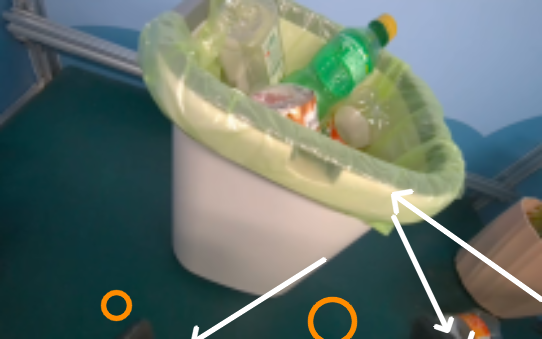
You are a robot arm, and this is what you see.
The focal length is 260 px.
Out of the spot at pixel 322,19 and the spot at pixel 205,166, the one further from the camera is the spot at pixel 322,19.
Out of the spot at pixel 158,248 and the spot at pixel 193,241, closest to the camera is the spot at pixel 193,241.
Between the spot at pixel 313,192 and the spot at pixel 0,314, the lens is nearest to the spot at pixel 313,192.
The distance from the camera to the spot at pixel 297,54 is 341mm.
